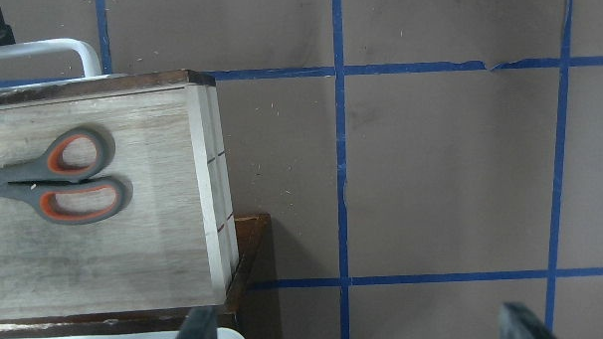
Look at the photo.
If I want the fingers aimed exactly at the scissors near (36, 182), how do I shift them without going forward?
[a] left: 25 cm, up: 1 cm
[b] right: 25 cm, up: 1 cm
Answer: a
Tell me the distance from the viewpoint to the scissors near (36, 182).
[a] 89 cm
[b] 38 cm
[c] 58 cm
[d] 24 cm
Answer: b
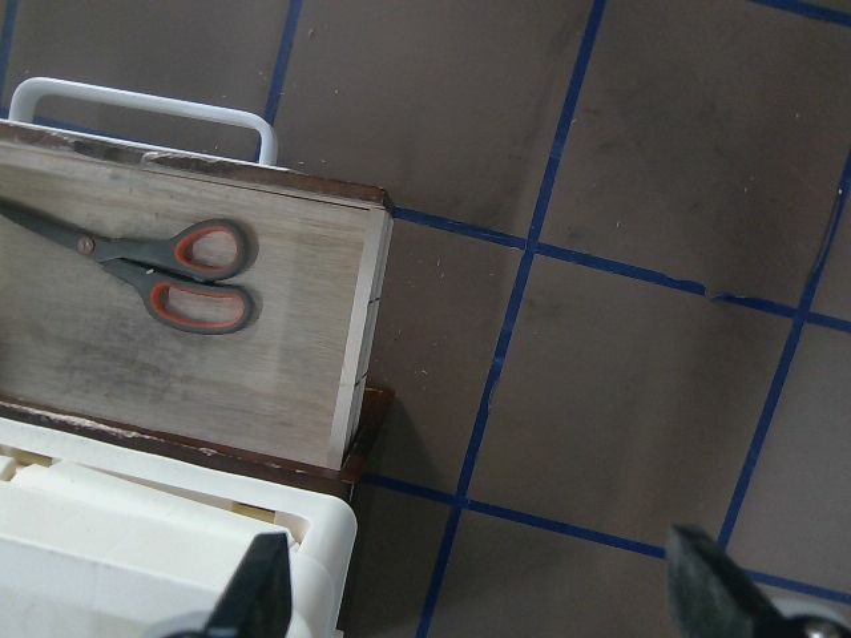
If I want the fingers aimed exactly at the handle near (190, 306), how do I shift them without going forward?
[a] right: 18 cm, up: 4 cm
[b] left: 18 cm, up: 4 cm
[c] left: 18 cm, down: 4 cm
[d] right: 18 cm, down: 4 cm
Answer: b
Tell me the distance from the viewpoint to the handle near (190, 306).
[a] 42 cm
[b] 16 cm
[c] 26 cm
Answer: a
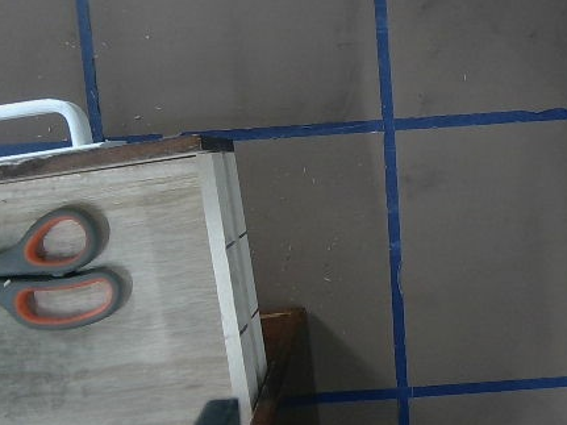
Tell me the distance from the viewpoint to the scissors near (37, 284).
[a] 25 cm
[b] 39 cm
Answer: b
